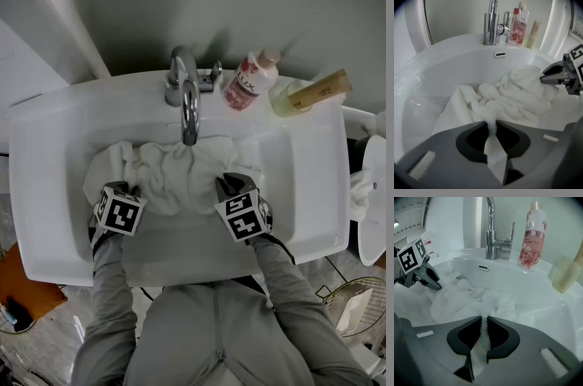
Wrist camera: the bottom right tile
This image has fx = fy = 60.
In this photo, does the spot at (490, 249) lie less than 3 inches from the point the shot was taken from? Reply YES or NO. NO
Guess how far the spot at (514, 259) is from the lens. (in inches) Roughly 9.1 inches
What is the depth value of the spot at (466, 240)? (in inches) Roughly 11.9 inches
